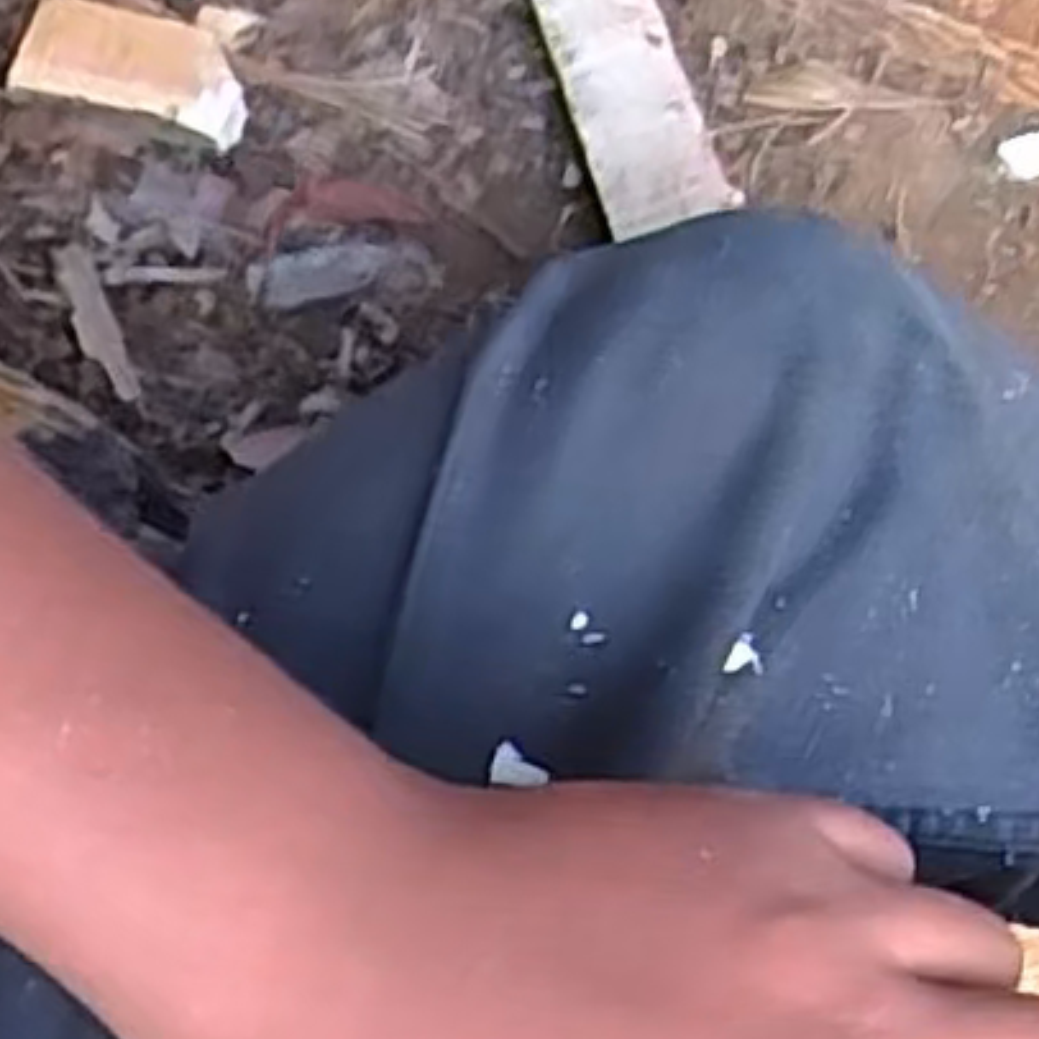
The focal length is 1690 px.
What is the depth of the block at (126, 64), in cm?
67.1
